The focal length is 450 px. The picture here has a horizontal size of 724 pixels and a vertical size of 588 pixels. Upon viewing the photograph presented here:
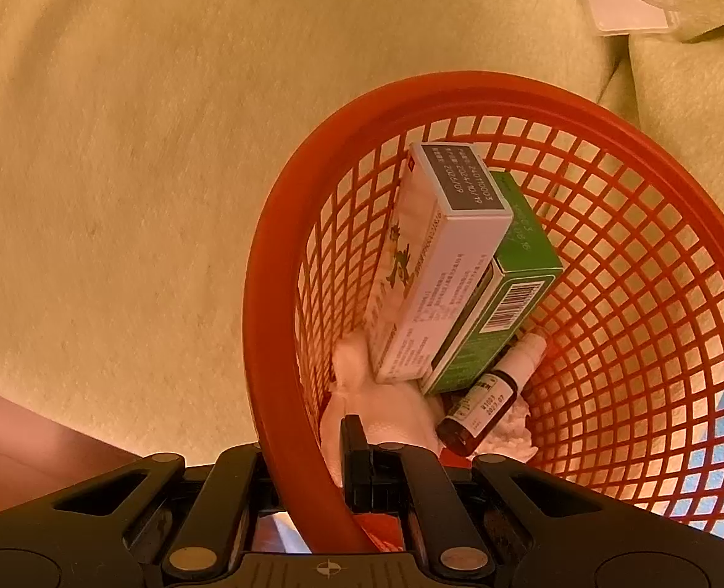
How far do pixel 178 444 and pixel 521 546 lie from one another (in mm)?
271

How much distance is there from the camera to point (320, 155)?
12.1 cm

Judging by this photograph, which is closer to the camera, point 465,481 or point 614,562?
point 614,562

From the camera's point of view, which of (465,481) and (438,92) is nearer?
(465,481)

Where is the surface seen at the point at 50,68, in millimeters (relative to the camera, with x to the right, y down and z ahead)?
(-174, -134, 203)

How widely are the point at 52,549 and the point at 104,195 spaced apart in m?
0.234

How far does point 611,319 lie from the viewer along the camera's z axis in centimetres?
20.8

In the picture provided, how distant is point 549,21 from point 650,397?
0.311 m

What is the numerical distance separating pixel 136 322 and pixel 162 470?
207 millimetres

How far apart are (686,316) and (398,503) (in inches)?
6.69

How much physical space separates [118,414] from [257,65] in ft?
0.774

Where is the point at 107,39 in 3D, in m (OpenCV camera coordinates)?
(-0.142, -0.151, 0.213)

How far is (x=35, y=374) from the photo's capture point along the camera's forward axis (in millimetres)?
241

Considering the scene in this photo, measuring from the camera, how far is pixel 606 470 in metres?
0.202

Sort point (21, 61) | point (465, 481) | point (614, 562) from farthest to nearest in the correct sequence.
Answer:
1. point (21, 61)
2. point (465, 481)
3. point (614, 562)

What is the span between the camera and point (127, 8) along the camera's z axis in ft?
0.699

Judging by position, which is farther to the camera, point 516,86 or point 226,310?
point 226,310

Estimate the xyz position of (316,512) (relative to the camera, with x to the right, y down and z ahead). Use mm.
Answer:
(-8, 41, 82)

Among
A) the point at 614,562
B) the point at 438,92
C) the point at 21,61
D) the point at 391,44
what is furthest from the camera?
the point at 391,44

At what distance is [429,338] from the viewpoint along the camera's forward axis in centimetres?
18.8

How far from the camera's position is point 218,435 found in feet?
0.946

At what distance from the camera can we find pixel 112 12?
210mm

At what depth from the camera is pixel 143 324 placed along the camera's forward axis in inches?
10.24
